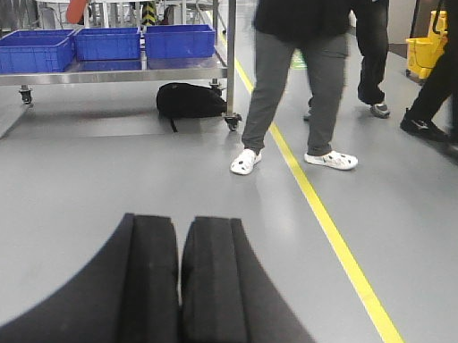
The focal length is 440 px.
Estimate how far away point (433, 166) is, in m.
2.174
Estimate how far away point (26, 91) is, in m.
3.078
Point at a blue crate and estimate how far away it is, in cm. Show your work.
Location: (182, 41)
Edge pixels: (145, 42), (214, 40)
Apparent size = sqrt((214 - 145)^2 + (42 - 40)^2) = 69 px
True size: about 42.5 cm
Distance from the camera = focal length * true size / apparent size = 440 * 42.5 / 69 = 271.0 cm
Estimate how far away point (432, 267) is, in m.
1.508
